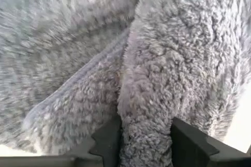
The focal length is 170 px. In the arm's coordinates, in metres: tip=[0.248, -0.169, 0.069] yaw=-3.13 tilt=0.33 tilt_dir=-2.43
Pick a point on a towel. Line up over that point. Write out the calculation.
Towel: pixel (144, 129)
Spot straight below the gripper: (145, 123)
Offset right in the picture ≈ -0.006 m
Offset up in the picture ≈ 0.002 m
Picture right, in the arm's axes = (cos(yaw), sin(yaw)) = (cos(-3.13), sin(-3.13)) = (-1.000, -0.012)
Picture up, in the arm's axes = (-sin(yaw), cos(yaw)) = (0.012, -1.000)
Move = offset right × picture right + offset up × picture up = -0.006 × (-1.000, -0.012) + 0.002 × (0.012, -1.000) = (0.006, -0.002) m
Target = tip + move = (0.248, -0.169) + (0.006, -0.002) = (0.254, -0.171) m
Distance to move = √(0.006² + (-0.002)²) = 0.006 m
Lined up already (within 0.02 m)? 0.006 < 0.02, so yes
